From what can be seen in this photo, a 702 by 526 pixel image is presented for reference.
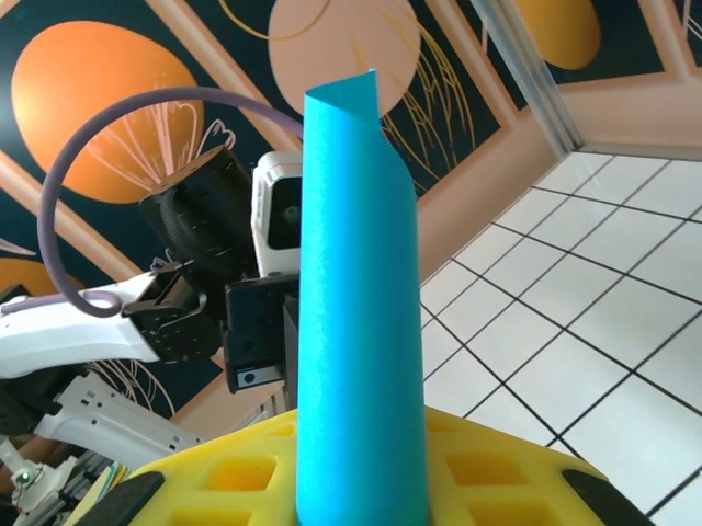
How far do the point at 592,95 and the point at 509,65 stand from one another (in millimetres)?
153

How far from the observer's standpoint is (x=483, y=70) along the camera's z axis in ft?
2.531

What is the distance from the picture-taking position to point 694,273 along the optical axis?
46.6cm

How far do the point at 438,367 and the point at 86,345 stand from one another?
17.39 inches

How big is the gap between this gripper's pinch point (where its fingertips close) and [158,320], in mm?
260

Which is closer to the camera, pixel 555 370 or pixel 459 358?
pixel 555 370

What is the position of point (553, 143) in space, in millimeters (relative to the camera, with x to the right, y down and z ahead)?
(397, -244, 842)

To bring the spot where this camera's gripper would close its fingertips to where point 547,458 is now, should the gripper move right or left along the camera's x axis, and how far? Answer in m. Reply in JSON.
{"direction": "right", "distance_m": 0.028}

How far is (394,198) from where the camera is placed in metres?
0.064

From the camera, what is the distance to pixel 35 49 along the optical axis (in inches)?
24.26

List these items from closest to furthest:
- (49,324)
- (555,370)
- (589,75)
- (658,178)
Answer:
(49,324) → (555,370) → (658,178) → (589,75)

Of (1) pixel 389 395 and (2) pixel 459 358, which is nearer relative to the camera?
(1) pixel 389 395

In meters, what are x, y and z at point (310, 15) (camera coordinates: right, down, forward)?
(-0.063, -0.401, 0.684)

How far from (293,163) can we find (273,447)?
0.480 ft

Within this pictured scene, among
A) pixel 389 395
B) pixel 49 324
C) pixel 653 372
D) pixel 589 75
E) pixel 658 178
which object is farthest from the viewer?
pixel 589 75

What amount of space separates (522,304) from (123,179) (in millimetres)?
638

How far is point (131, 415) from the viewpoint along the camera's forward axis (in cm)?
46.5

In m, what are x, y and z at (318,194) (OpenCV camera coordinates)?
(-0.005, -0.011, 0.065)

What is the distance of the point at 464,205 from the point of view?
0.836m

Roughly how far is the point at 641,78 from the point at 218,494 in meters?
0.766

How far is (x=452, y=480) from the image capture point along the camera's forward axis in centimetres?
6.1

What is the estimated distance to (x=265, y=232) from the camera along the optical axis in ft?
0.699

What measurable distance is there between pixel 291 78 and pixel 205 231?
517mm

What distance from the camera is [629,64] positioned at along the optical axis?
2.010ft

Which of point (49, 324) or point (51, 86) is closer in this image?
point (49, 324)

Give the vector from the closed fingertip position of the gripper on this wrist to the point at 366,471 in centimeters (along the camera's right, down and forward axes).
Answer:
(0.0, -0.9, -4.0)

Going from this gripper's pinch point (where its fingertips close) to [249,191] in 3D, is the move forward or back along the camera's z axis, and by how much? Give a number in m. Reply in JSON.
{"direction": "forward", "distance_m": 0.186}
